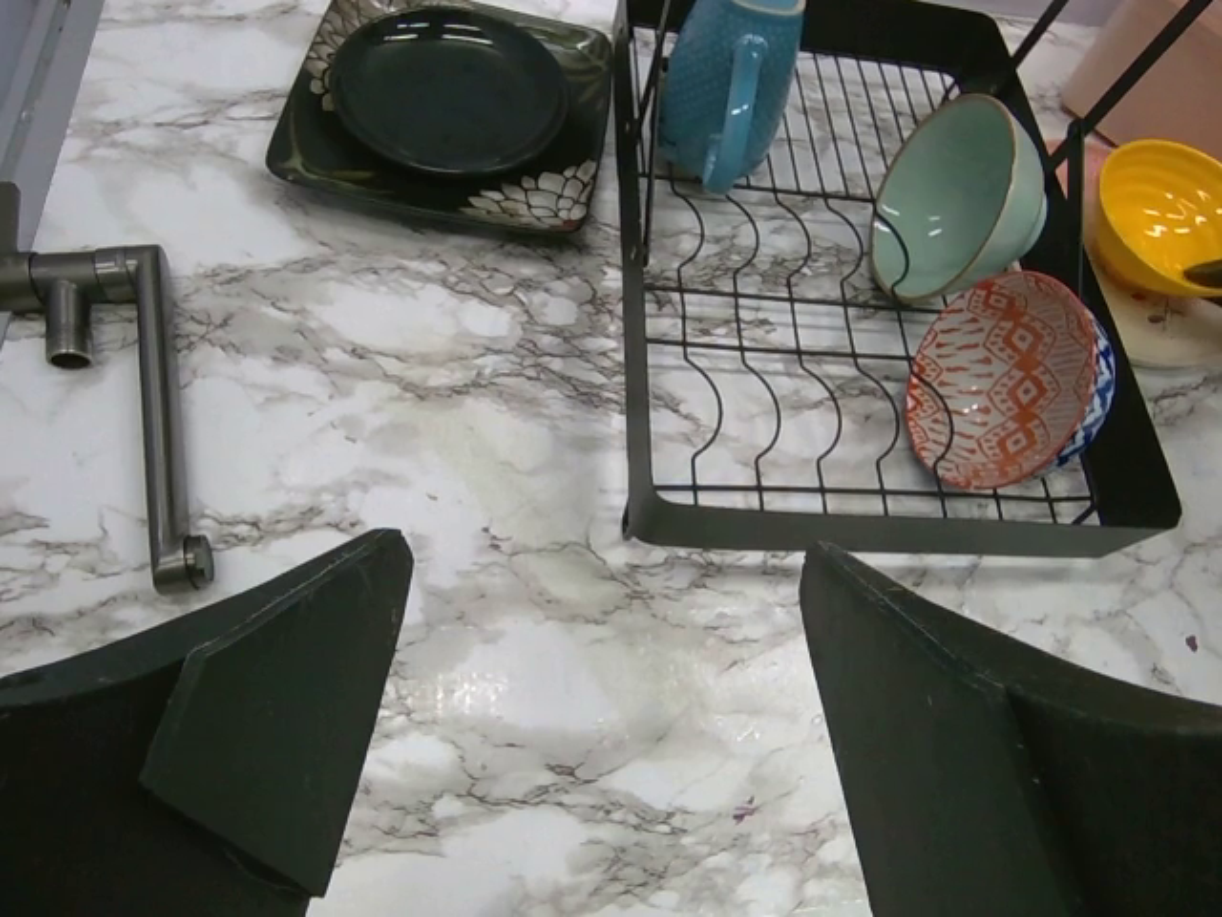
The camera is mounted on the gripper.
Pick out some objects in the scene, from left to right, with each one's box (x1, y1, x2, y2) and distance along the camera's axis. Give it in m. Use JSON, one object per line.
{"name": "dark gray faucet", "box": [0, 181, 214, 592], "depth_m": 0.380}
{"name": "black floral square plate", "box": [265, 0, 611, 235], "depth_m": 0.449}
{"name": "dark green round plate", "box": [330, 8, 567, 176], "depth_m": 0.479}
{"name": "black metal dish rack", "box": [615, 0, 1209, 556], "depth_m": 0.460}
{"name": "blue mug", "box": [659, 0, 806, 193], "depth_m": 0.416}
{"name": "light green bowl", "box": [871, 94, 1046, 302], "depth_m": 0.456}
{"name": "orange patterned bowl", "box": [907, 271, 1096, 489], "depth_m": 0.434}
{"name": "blue patterned bowl", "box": [1050, 313, 1117, 468], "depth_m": 0.350}
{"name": "pink container", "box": [1062, 0, 1222, 159], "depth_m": 0.557}
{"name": "yellow bowl", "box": [1092, 139, 1222, 296], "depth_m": 0.526}

